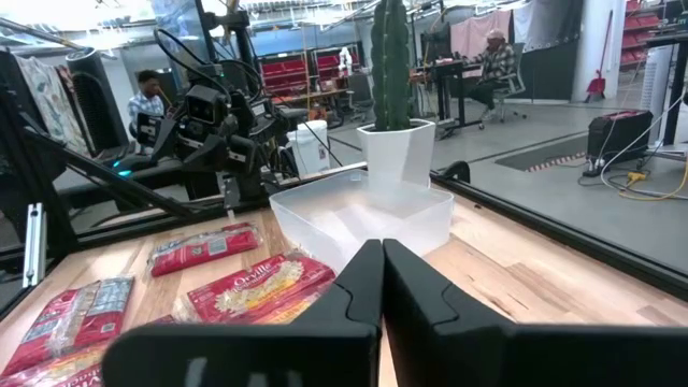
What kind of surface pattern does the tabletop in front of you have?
Wood grain in joined strips
Depth estimate for the point at (360, 215), please. Round it.
61 centimeters
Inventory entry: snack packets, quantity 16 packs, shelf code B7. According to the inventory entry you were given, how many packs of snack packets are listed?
The entry lists 16 packs.
Range to the spot at (539, 314)? Round it.
34 centimeters
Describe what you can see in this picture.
A wooden-topped table holds several red snack packets, a translucent plastic bin and a cactus in a white pot, with a robot arm beside it and people in a large workspace behind.
Can you tell me which is farther away, the spot at (318, 146) or the spot at (514, 230)?
the spot at (318, 146)
I'd like to know the distance between the point at (360, 215) and the spot at (528, 89). Round it.
407 centimeters
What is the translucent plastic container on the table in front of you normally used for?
It is normally used for holding or storing things.
